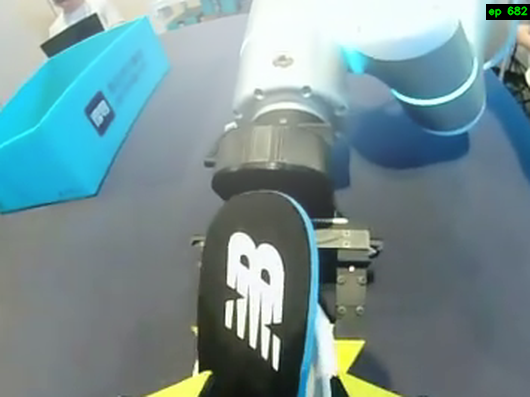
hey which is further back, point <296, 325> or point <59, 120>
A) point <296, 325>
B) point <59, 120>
B
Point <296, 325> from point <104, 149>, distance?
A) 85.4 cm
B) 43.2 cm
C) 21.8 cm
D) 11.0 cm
B
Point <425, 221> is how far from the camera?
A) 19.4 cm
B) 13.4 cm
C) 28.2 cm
C
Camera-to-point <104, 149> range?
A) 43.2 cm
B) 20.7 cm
A
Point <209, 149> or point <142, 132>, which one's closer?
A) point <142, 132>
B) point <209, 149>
B
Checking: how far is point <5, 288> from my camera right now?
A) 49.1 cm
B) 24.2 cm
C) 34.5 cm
C
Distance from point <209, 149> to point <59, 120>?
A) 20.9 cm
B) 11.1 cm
A
